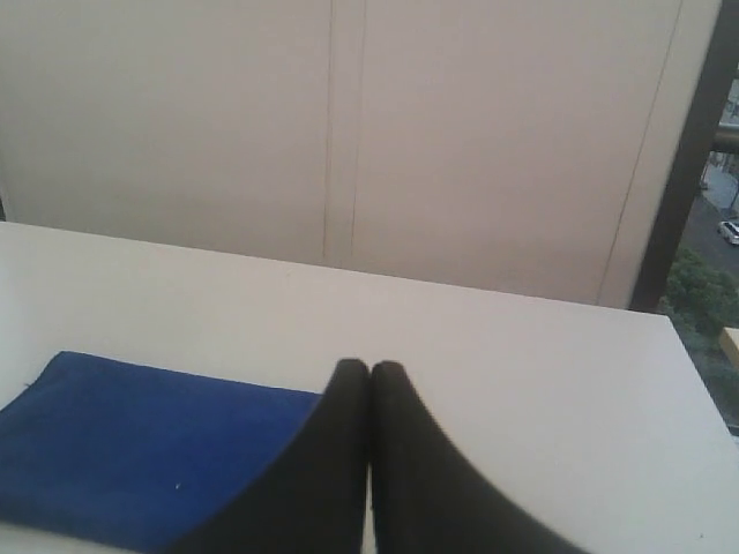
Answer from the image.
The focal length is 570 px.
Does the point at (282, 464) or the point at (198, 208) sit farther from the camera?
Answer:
the point at (198, 208)
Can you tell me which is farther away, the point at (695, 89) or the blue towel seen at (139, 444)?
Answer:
the point at (695, 89)
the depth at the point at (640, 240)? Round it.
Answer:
114 centimeters
